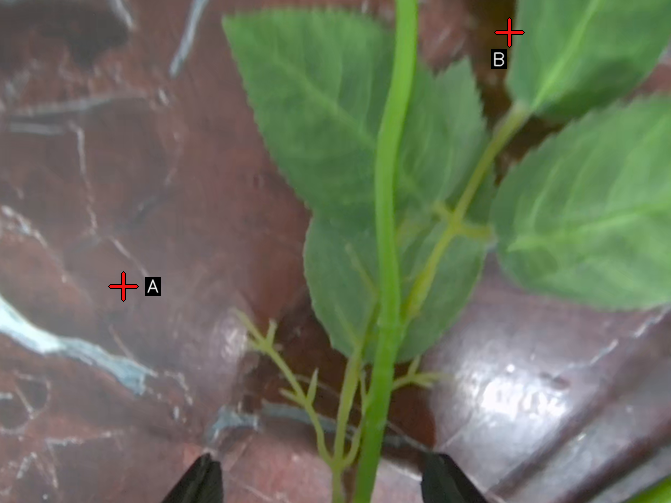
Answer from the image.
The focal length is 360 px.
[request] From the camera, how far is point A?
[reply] 0.093 meters
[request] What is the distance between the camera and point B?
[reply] 0.075 meters
